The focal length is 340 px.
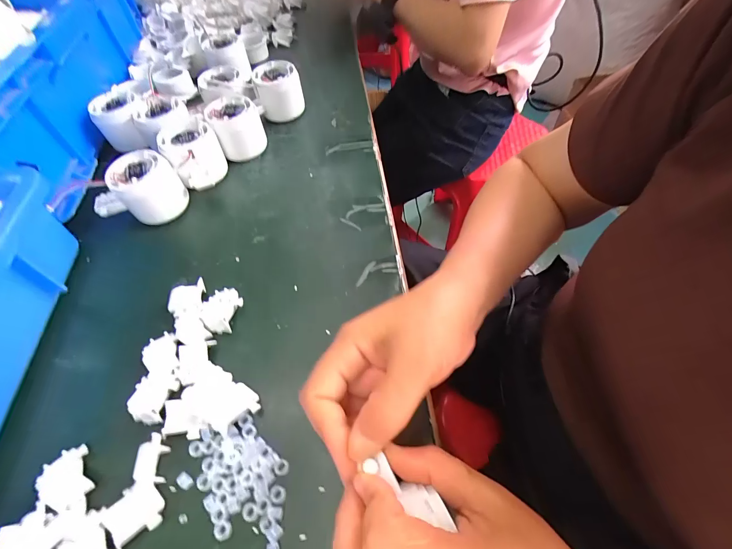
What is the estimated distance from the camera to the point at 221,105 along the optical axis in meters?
0.385

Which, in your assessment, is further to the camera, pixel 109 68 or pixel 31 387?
pixel 109 68

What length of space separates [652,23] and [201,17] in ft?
5.626

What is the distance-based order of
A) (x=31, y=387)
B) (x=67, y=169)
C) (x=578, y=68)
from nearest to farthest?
(x=31, y=387)
(x=67, y=169)
(x=578, y=68)

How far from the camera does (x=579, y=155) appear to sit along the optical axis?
0.857ft

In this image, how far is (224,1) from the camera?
62.3 cm

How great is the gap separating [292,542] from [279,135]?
41.0cm

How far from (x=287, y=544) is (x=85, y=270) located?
12.03 inches

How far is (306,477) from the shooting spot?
8.89 inches

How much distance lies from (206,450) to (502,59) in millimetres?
694

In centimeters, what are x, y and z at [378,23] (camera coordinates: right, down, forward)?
(1.9, -38.6, 52.0)

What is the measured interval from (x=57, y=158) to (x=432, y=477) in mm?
481

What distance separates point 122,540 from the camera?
8.15 inches

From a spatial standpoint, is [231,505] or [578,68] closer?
[231,505]

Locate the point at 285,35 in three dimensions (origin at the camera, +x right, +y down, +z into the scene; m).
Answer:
(-0.131, -0.392, 0.556)

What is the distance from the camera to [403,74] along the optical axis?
2.933 feet

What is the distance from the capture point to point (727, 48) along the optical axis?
0.163 m

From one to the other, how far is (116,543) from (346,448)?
15.8cm

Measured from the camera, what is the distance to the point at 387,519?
141 mm

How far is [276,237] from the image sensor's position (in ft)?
1.112

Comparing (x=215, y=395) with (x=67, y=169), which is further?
(x=67, y=169)

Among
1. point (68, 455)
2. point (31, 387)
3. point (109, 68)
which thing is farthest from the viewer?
point (109, 68)

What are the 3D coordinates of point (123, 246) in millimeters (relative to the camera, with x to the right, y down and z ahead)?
(-241, -28, 337)
